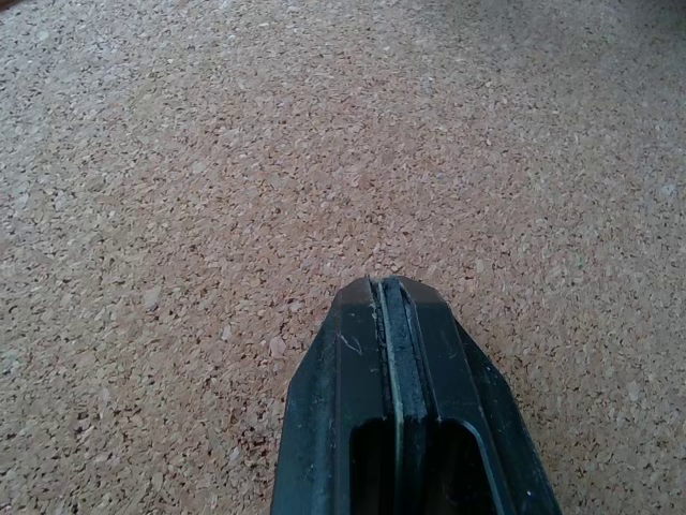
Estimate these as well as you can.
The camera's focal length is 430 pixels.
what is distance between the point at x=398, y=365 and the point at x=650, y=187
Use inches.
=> 4.5 inches
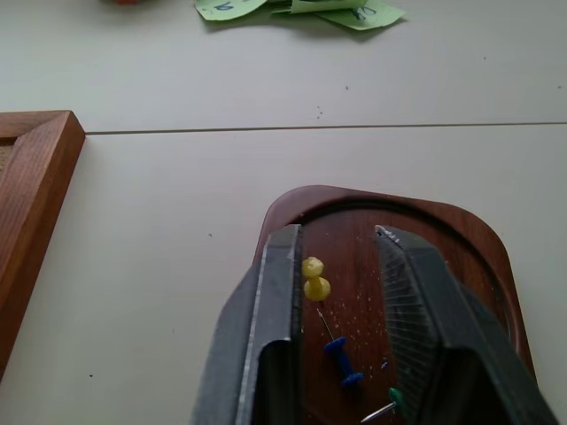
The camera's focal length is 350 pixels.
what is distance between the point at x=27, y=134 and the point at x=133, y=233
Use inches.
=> 2.8 inches
